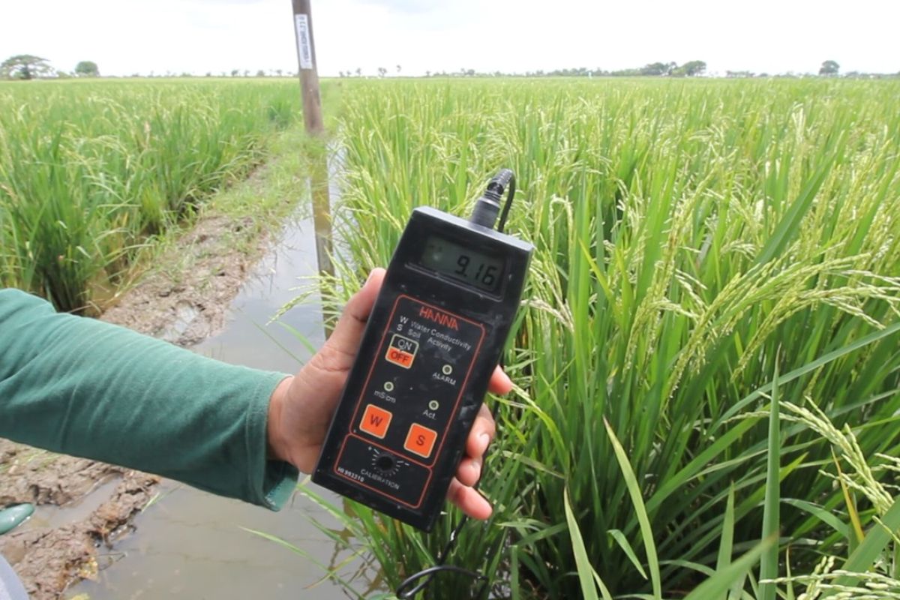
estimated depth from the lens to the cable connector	426mm
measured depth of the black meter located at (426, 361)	433mm
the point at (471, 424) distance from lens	432mm
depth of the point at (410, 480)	438mm
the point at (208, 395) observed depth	468mm
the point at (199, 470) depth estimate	477mm
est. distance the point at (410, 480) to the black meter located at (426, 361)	74mm
